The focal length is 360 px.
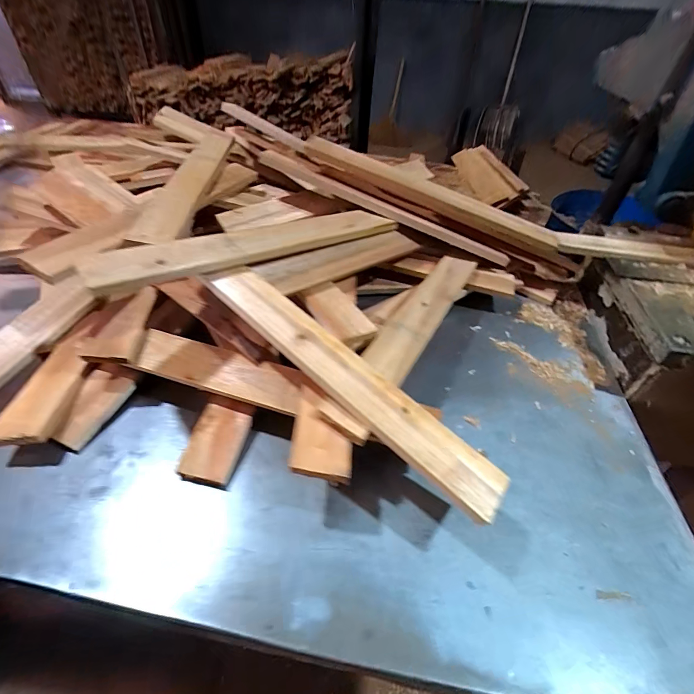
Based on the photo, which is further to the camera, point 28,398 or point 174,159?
point 174,159

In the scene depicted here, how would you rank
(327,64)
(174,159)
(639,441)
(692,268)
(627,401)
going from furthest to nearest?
(327,64), (174,159), (692,268), (627,401), (639,441)

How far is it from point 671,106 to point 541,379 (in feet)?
1.737

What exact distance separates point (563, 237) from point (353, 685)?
3.401 feet

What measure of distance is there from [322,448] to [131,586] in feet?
0.737

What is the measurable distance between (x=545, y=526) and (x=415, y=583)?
0.544 ft

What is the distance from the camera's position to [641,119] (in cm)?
66.4

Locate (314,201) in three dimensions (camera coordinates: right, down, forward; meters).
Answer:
(-0.062, -0.277, 0.678)

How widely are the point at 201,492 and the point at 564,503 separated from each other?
0.428 metres

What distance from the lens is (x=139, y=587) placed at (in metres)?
0.347

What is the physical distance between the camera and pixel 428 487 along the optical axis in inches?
17.04

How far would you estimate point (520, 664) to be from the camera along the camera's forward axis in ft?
1.035

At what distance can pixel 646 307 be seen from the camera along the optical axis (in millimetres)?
551

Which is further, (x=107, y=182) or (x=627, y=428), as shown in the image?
(x=107, y=182)

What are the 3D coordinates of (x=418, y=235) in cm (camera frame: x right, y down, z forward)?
(13.4, -21.0, 67.0)

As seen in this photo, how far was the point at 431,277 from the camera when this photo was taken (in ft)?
2.014

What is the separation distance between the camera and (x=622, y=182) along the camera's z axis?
74.3 centimetres

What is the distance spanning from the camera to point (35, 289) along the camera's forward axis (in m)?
0.691

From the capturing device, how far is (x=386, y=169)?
711mm

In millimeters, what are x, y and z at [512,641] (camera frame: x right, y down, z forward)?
(152, 271, 328)

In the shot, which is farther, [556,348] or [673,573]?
[556,348]

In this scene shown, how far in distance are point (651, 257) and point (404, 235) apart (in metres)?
0.435

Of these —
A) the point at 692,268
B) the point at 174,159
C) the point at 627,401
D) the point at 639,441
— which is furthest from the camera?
the point at 174,159
